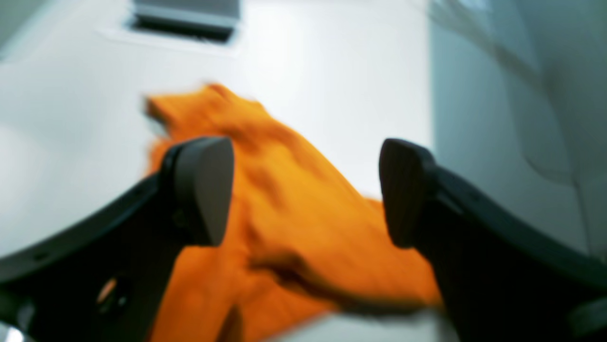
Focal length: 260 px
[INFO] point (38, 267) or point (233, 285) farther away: point (233, 285)
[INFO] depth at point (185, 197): 7 cm
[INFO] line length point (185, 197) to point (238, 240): 21 cm
